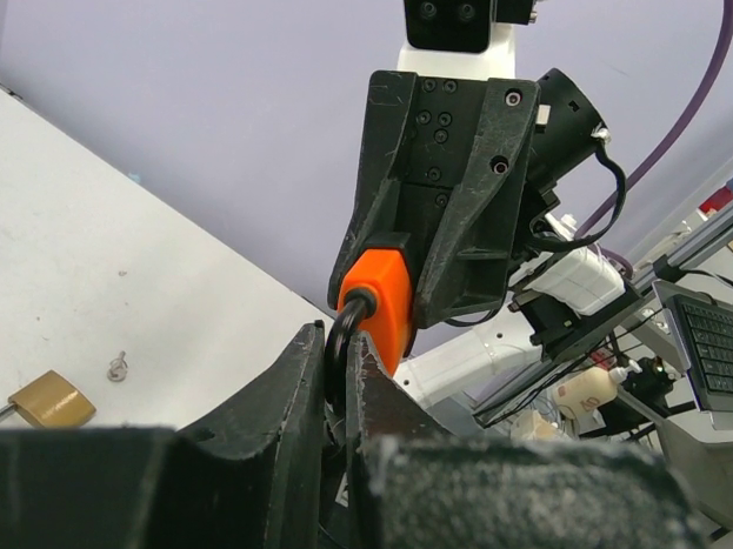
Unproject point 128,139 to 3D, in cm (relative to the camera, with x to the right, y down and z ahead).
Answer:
(-40.1, -22.8, 84.7)

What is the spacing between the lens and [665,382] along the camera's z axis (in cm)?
131.8

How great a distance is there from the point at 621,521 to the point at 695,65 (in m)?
0.784

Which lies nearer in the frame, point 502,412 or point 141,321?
point 141,321

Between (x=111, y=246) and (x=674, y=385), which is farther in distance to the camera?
(x=674, y=385)

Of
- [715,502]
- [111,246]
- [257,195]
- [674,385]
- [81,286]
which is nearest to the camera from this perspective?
[81,286]

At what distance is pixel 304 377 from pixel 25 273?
65.0 centimetres

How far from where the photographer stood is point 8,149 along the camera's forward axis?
72.4 cm

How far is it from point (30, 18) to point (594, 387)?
4.081 ft

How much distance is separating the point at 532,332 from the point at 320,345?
488 millimetres

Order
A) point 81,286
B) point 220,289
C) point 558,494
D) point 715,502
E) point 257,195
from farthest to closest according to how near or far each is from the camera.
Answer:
point 715,502 → point 257,195 → point 220,289 → point 81,286 → point 558,494

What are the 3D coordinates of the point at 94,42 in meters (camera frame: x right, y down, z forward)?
(-0.421, -0.358, 0.775)

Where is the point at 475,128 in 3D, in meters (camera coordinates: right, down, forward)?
(0.049, -0.066, 0.232)

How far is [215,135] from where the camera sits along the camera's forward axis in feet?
2.659

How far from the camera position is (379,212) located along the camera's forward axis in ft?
0.666

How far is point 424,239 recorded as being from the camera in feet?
0.776

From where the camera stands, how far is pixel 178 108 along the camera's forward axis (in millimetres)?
801

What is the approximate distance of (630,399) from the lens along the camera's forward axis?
51.17 inches

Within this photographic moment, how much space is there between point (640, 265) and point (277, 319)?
570 millimetres

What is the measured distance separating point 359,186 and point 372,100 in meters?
0.047

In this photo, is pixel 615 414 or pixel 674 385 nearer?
pixel 674 385

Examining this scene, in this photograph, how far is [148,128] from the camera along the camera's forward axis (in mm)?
829

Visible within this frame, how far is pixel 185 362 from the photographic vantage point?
65.2 centimetres
